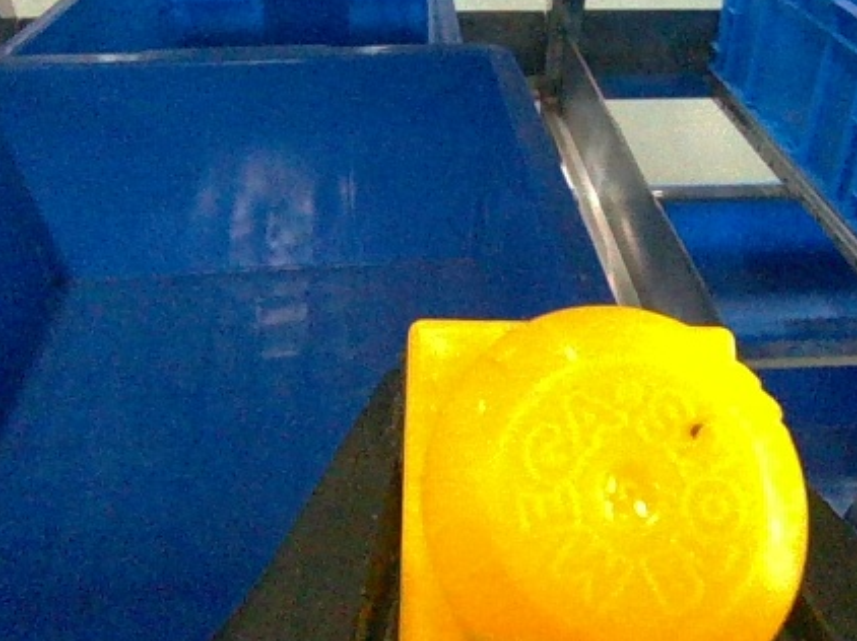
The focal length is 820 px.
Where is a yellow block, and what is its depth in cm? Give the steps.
Position in the image: (594, 493)
Opposite edges: (403, 495), (807, 495)
Size in pixels = 807 − 403 = 404 px
True size ≈ 3.4 cm
Distance = focal length × true size / size in pixels = 820 × 3.4 / 404 = 6.9 cm
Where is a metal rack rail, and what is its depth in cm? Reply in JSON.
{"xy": [616, 224], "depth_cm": 73.5}
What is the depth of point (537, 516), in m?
0.06
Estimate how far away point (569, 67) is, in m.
0.94
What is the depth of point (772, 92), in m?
0.85
